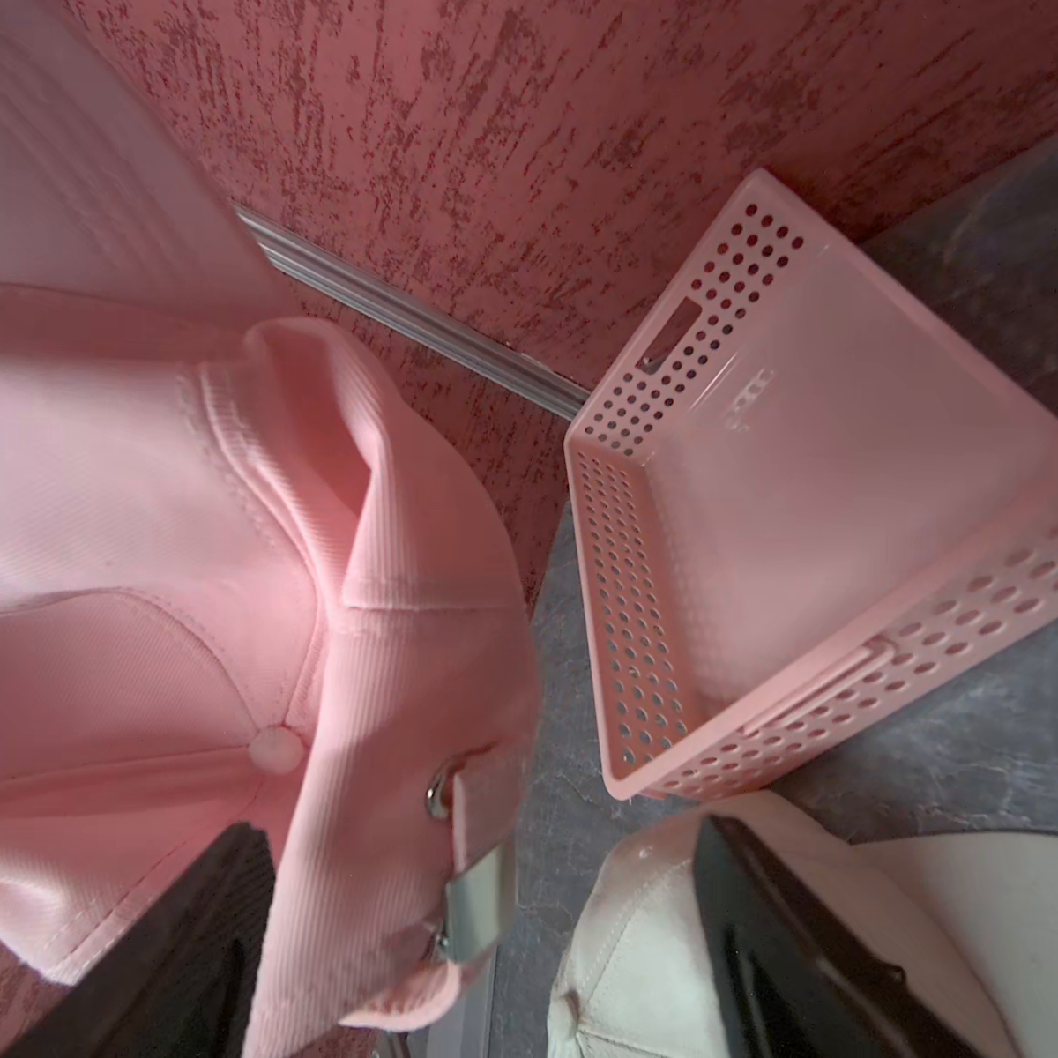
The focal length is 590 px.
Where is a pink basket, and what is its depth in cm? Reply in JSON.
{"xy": [840, 516], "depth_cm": 35.1}
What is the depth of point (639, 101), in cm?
40.7
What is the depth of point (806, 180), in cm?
41.9
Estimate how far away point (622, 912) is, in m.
0.25
